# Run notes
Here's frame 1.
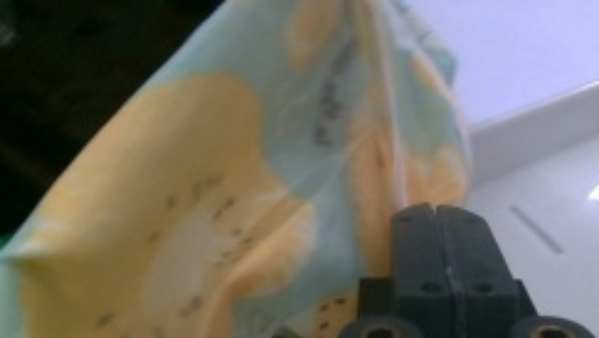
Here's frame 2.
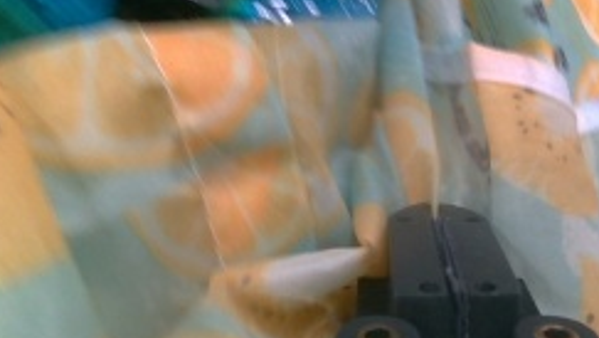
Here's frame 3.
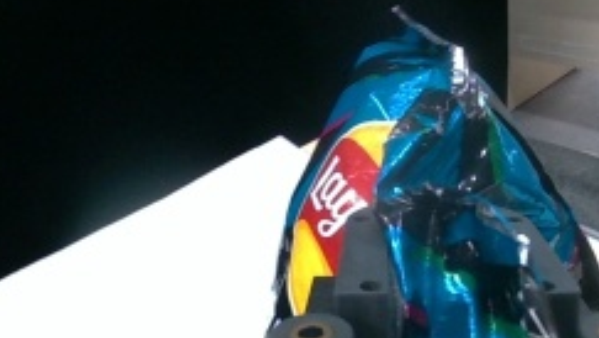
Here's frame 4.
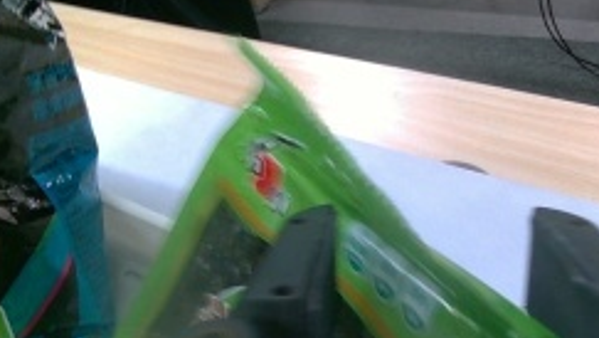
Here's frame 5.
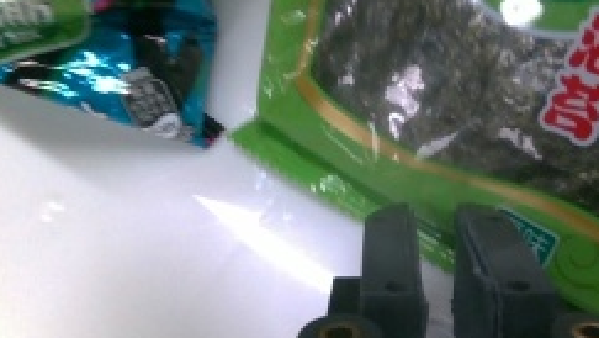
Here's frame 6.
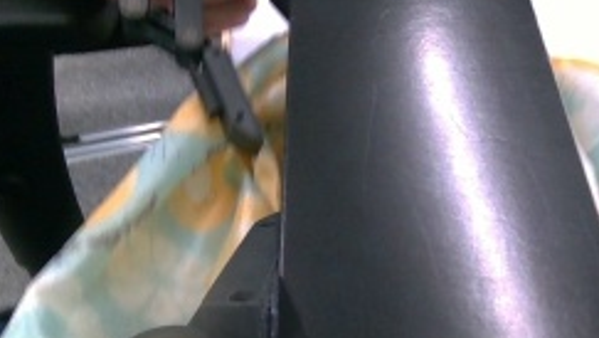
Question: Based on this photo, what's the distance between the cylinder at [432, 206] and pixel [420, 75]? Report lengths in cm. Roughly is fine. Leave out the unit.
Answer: 3

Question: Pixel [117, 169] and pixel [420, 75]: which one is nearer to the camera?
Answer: pixel [420, 75]

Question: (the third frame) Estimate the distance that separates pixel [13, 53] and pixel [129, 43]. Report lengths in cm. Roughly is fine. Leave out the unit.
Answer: 21

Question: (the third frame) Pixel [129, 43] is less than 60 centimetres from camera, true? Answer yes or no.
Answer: no

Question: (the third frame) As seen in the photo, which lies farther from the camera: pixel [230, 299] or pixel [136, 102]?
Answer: pixel [136, 102]

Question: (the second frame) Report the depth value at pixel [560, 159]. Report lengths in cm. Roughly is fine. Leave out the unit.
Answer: 12

